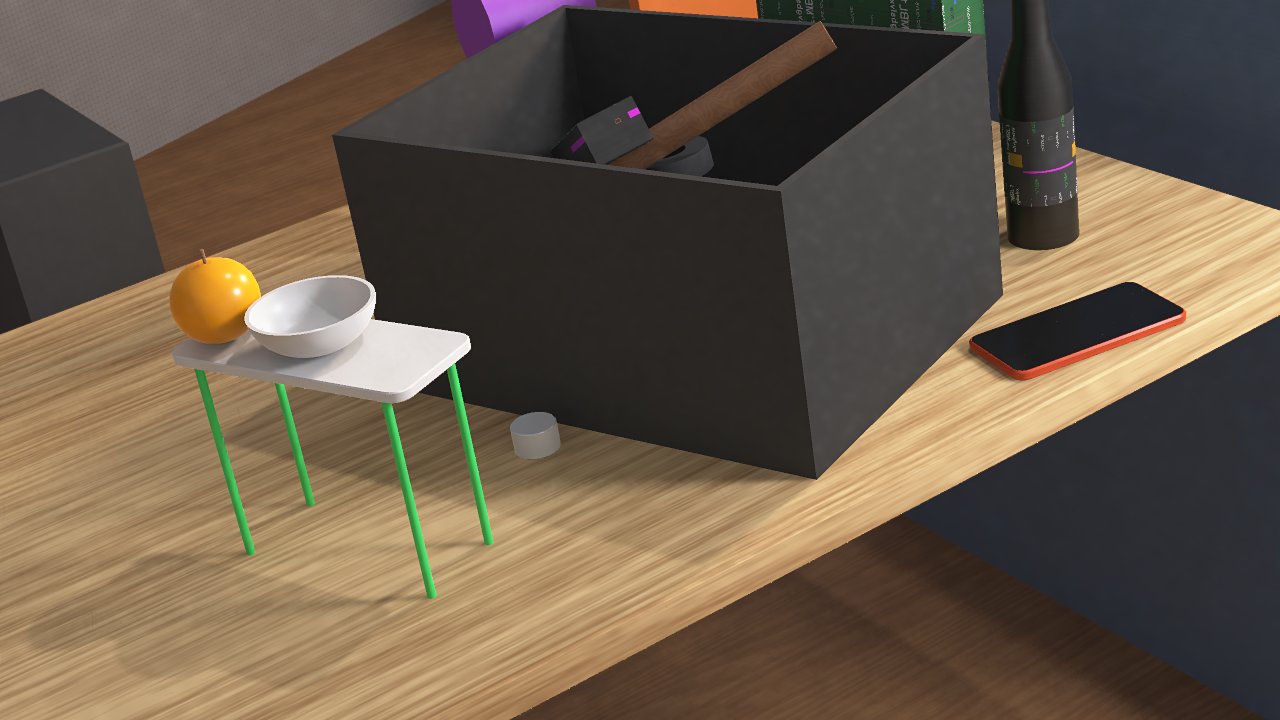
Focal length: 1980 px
Camera-to-bowl at pixel (310, 314) range in metres? Use a full sentence. -> The photo places the bowl at pixel (310, 314) at a depth of 1.3 metres.
does the cylinder at pixel (535, 435) sit further than 0.7 metres away from the lens
(Y/N) -> Y
Find the distance between the box at pixel (605, 135) and the camera. Measure in metres. Use a full sentence. -> The scene depth at the box at pixel (605, 135) is 1.5 metres.
Which is further off, the point at (355, 257) or the phone at pixel (1076, 330)? Use a full sentence. -> Between the point at (355, 257) and the phone at pixel (1076, 330), the object deeper in the scene is the point at (355, 257).
Distance from camera to the point at (1033, 70): does it exceed 1 metre? (Y/N) -> Y
From this vantage point, how far off is the point at (732, 379) in metres? Use a full sentence. -> The point at (732, 379) lies at roughly 1.4 metres from the camera.
From where this photo was taken, how far away is the point at (1008, 281) in metres? Use a full sentence. -> Measured from the camera, the point at (1008, 281) is 1.6 metres away.
camera to the point at (561, 248) distance pls
Measure in metres. Use a full sentence. -> From the viewpoint of this photo, the point at (561, 248) is 1.4 metres away.
